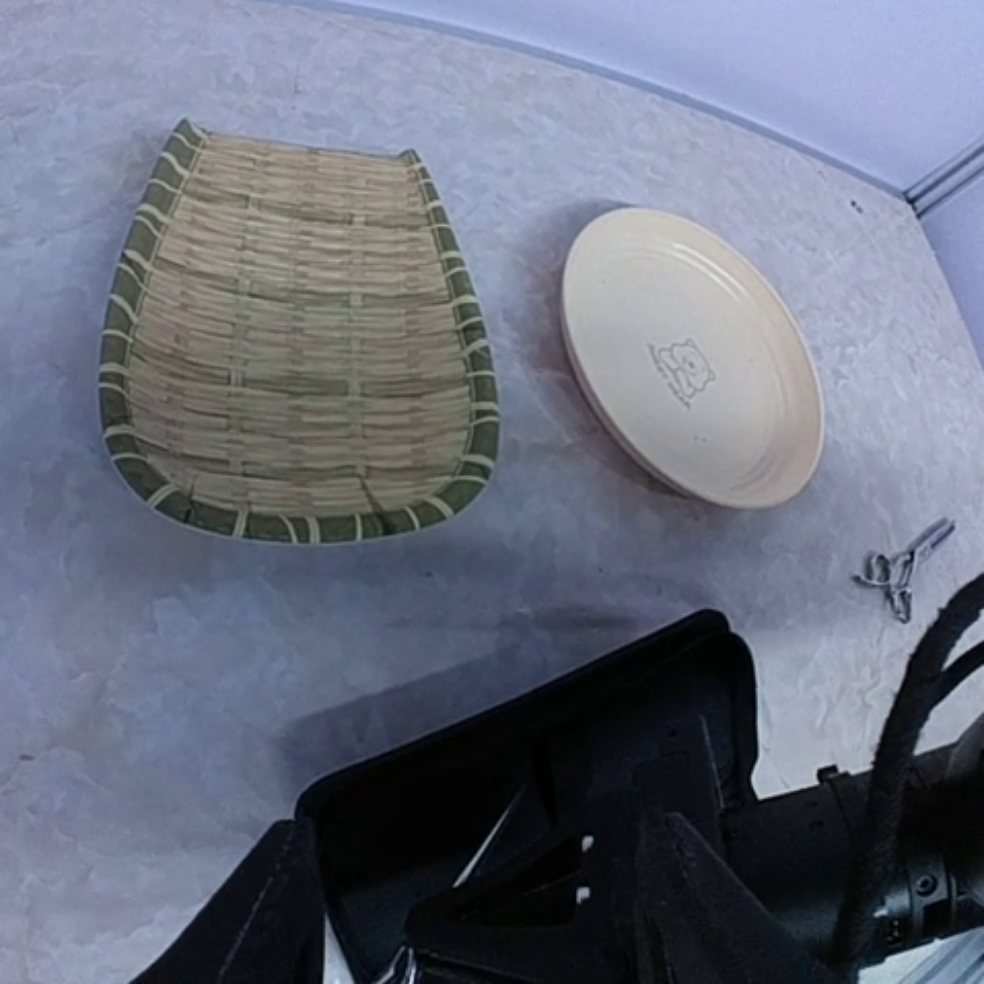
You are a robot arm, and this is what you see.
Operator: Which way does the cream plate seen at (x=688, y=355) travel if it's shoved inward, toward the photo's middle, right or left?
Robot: left
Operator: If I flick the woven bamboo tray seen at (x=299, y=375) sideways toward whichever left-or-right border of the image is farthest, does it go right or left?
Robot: right
